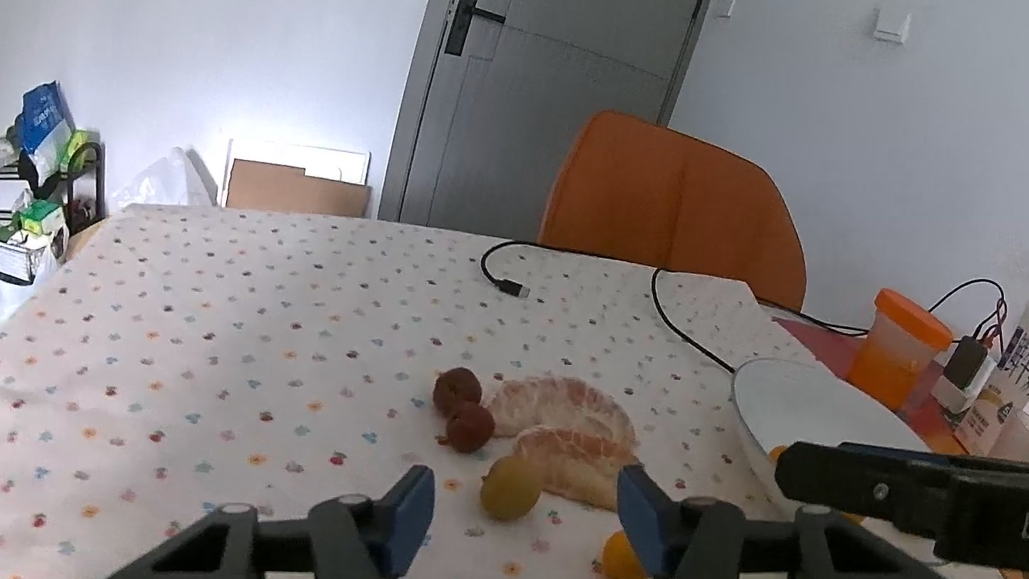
Q: Before the grasp: does the green-yellow fruit at 510,488 fit within a 5.8cm grip aperture? Yes or no?
A: yes
Q: Which is nearer in depth, the orange-lidded cup at 899,349 or the orange chair at 671,203? Reply in plain English.
A: Between the orange chair at 671,203 and the orange-lidded cup at 899,349, the nearer to the camera turns out to be the orange-lidded cup.
Q: From this vantage point, how far off is the white plate at 792,395 in centimeters? No need to be exact. Reply in plain English.
A: From the lens, the white plate at 792,395 is about 37cm away.
Q: How far is the orange-lidded cup at 899,349 away from the green-yellow fruit at 510,488 in centimeters? No need to be exact. Reply in plain English.
A: The green-yellow fruit at 510,488 lies at a distance from the orange-lidded cup at 899,349 of about 46cm.
